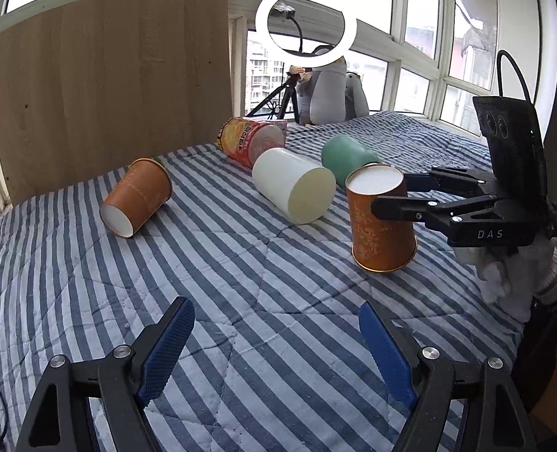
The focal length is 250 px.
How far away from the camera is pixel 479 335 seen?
0.547 ft

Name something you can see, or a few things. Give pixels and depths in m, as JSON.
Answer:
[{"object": "striped bed cover", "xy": [234, 279], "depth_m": 0.221}]

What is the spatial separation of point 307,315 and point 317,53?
76.4cm

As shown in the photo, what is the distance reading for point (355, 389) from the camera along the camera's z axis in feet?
0.462

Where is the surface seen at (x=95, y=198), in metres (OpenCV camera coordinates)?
(-0.284, -0.044, 0.312)

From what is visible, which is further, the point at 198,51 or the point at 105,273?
the point at 198,51

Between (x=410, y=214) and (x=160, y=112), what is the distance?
0.484 meters

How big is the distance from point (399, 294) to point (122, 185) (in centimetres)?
31.2

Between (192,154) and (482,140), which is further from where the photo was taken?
(482,140)

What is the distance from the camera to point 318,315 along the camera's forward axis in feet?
0.633

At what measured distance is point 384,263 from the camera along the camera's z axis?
0.685 ft

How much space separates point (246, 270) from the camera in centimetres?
23.2

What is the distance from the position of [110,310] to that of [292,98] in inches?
27.04

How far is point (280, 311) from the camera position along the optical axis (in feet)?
0.643

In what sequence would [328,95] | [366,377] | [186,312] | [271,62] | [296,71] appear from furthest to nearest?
[328,95] > [271,62] > [296,71] > [366,377] > [186,312]

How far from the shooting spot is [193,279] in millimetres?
215

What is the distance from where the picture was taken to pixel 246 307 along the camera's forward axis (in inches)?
7.73

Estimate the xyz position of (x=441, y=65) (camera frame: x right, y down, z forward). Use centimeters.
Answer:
(115.7, -115.5, 123.2)
